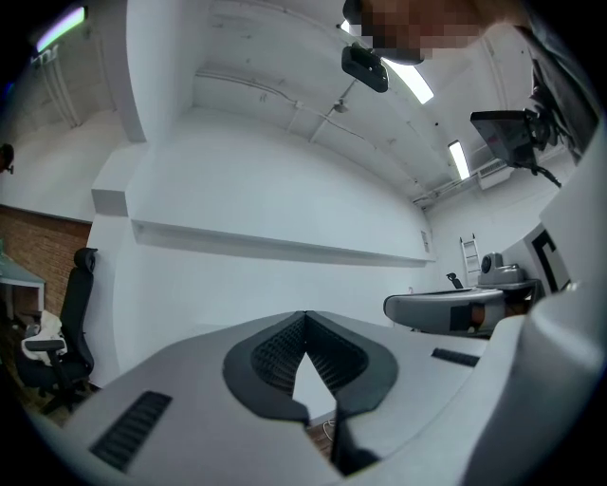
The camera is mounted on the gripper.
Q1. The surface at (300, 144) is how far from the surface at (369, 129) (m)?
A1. 1.185 meters

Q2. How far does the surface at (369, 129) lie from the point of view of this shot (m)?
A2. 1.850 meters

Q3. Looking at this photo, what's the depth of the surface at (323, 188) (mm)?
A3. 1793 millimeters

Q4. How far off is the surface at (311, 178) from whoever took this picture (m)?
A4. 1.740 meters

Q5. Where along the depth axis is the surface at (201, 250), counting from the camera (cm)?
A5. 113.7 centimeters

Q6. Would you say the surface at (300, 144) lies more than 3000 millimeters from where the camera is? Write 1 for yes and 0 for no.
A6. 0

